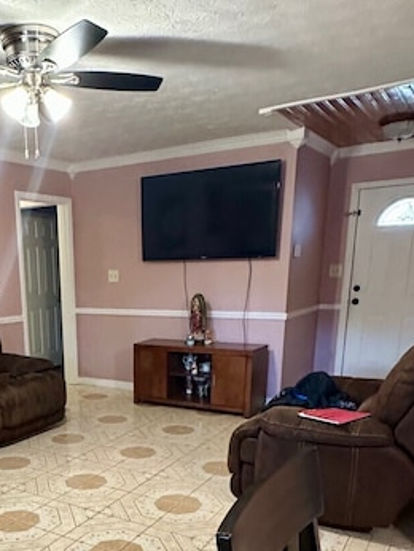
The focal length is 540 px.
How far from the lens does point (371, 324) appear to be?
5901 mm

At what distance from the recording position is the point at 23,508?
2687 millimetres

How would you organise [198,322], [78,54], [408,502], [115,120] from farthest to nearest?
[198,322] > [115,120] > [408,502] > [78,54]

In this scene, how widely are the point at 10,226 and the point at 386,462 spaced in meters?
3.86

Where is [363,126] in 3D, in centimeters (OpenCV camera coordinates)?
(117, -107, 523)

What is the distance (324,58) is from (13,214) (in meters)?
2.94

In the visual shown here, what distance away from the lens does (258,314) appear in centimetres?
521

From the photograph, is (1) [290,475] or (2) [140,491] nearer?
(1) [290,475]

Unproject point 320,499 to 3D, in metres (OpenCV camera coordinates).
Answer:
(0.21, 0.42, 1.00)

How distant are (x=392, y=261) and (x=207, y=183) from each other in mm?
1953

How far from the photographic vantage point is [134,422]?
4498 millimetres

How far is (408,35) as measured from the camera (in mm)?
3266

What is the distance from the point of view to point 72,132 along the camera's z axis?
459cm

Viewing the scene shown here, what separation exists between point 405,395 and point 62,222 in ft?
13.7

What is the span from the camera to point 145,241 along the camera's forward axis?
18.2 feet

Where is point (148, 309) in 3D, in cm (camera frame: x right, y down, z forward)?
(-61, 37, 561)

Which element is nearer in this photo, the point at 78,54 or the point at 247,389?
the point at 78,54

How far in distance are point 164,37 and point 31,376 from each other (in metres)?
2.36

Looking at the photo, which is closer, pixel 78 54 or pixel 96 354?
pixel 78 54

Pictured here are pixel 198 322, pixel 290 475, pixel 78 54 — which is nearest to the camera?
pixel 290 475

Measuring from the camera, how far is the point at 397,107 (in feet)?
15.3

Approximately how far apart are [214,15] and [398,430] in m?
2.03

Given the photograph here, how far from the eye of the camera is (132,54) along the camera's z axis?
3.13 m
